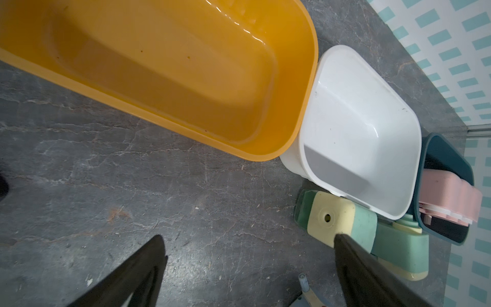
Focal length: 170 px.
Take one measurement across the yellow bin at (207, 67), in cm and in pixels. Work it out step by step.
True span ~ 20.3 cm
Edges: (49, 80), (313, 80)
Span in pixels = 313 - 49 = 264 px
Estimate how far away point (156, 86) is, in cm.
17.6
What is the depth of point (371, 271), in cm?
6.6
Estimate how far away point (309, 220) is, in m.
0.218
